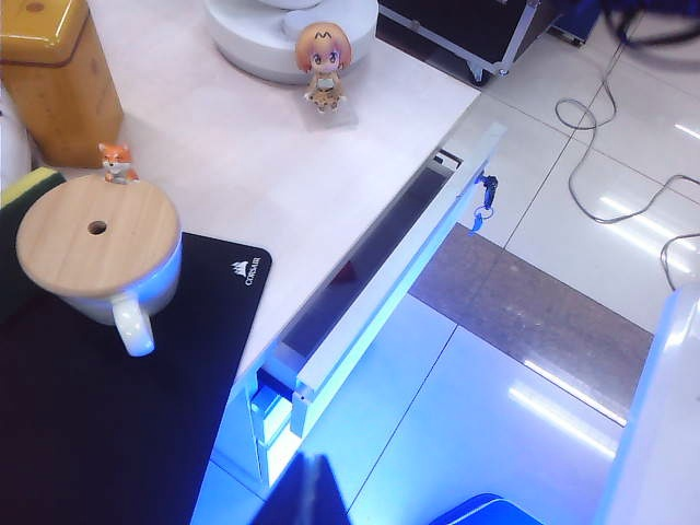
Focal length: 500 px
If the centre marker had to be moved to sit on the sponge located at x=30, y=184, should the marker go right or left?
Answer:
left
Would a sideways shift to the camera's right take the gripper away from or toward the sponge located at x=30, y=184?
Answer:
away from
